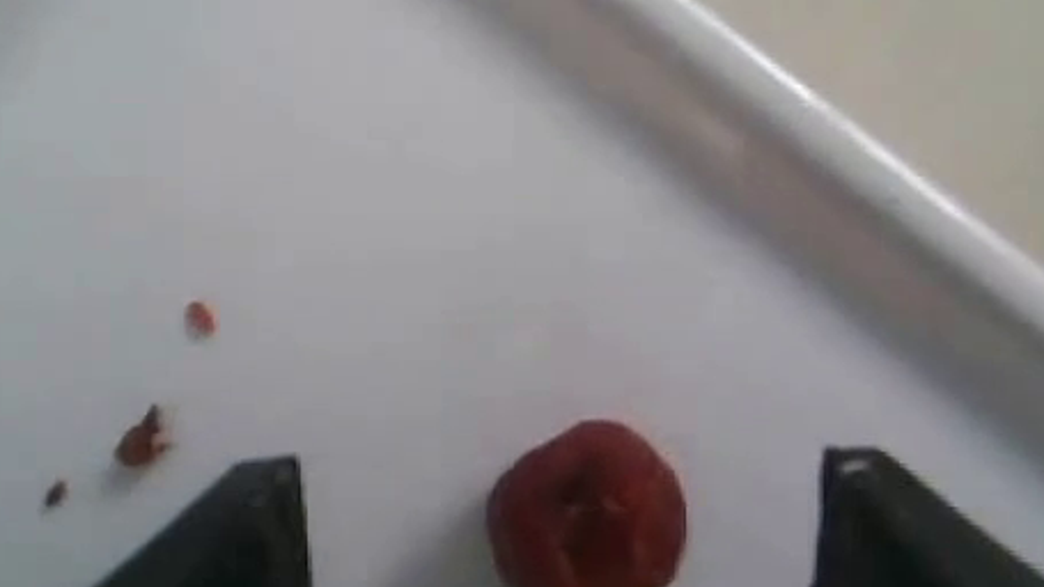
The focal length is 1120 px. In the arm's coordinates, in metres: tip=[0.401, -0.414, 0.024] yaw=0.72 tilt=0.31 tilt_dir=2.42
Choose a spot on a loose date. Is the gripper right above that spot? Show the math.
Loose date: at (588, 519)
Going straight down, the gripper lands at: (567, 490)
Gap right in the image ~ 0.002 m
Gap up in the image ~ -0.003 m
Image right, in the arm's axes = (cos(yaw), sin(yaw)) = (cos(0.72), sin(0.72)) = (0.752, 0.659)
Image up, in the arm's axes = (-sin(yaw), cos(yaw)) = (-0.659, 0.752)
Move = gap right * image right + gap up * image up = 0.002 * (0.752, 0.659) + (-0.003) * (-0.659, 0.752) = (0.003, -0.001) m
Target = tip + move = (0.401, -0.414) + (0.003, -0.001) = (0.404, -0.415) m
Distance to move = sqrt(0.003**2 + (-0.001)**2) = 0.003 m
Lined up (within 0.02 m)? 0.003 < 0.02, so yes
